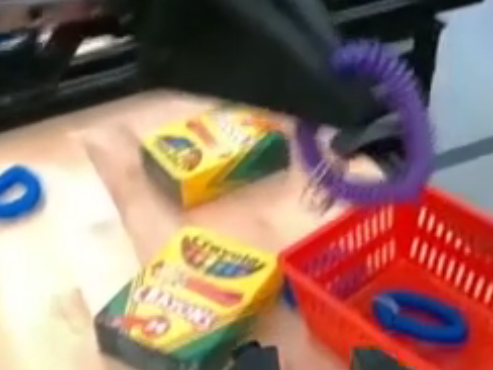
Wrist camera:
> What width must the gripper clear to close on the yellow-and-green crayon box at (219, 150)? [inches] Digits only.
4.2
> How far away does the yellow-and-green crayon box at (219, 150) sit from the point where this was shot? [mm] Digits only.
488
